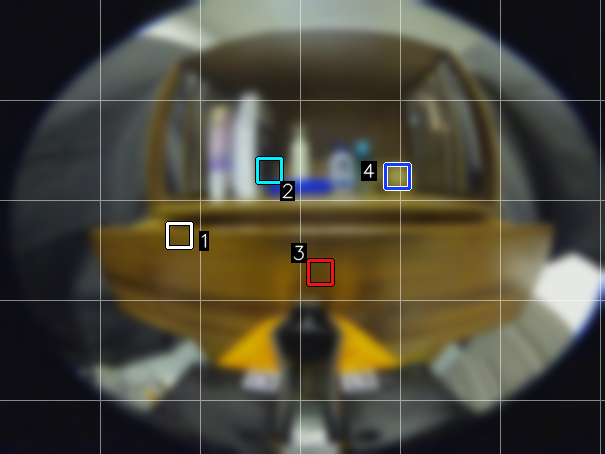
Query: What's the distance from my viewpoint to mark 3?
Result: 13.6 centimeters
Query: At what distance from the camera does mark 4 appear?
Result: 44.8 centimeters
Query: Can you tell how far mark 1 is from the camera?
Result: 14.3 centimeters
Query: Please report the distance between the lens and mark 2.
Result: 48.7 centimeters
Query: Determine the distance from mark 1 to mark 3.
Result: 11.3 centimeters
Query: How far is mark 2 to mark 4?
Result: 31.0 centimeters
